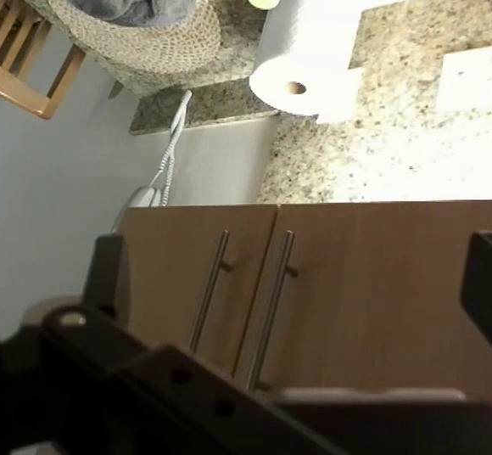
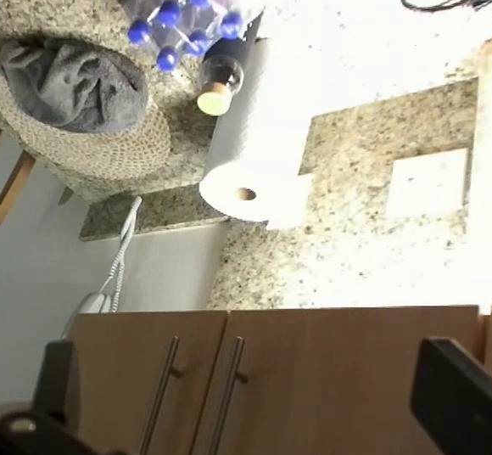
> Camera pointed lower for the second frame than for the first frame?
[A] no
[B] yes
A
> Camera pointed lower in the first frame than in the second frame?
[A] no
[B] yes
B
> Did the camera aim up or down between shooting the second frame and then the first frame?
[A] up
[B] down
B
